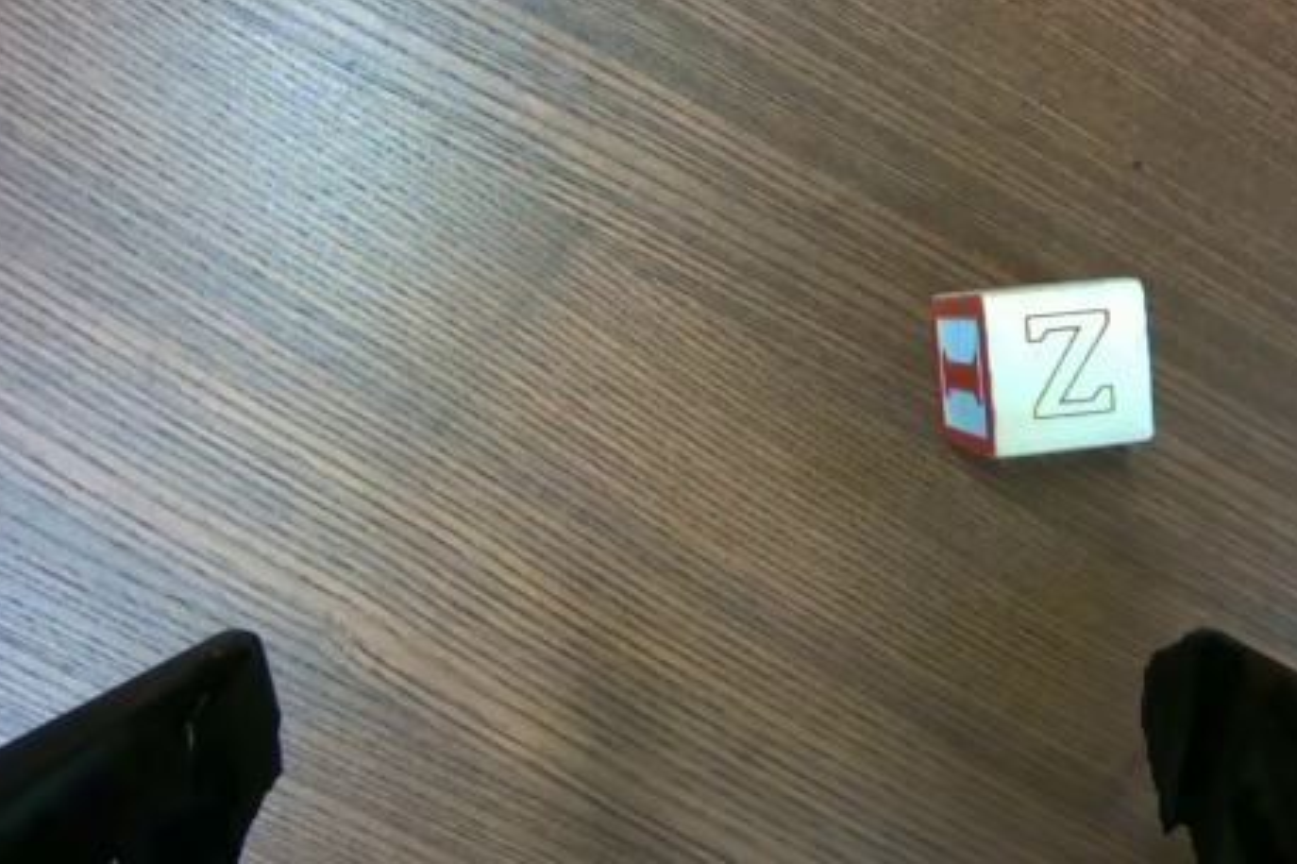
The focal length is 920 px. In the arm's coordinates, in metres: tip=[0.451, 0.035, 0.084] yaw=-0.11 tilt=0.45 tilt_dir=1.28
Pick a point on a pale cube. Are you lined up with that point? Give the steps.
Pale cube: at (1043, 344)
Where the gripper would land: (684, 513)
Gap right in the image ≈ 0.062 m
Gap up in the image ≈ 0.036 m
Image right, in the arm's axes = (cos(yaw), sin(yaw)) = (cos(-0.11), sin(-0.11)) = (0.994, -0.110)
Image up, in the arm's axes = (-sin(yaw), cos(yaw)) = (0.110, 0.994)
Move = gap right · image right + gap up · image up = 0.062 · (0.994, -0.110) + 0.036 · (0.110, 0.994) = (0.066, 0.029) m
New position = tip + move = (0.451, 0.035) + (0.066, 0.029) = (0.517, 0.064) m
Length of the move = √(0.066² + 0.029²) = 0.072 m
Lined up (within 0.02 m)? 0.072 ≥ 0.02, so no
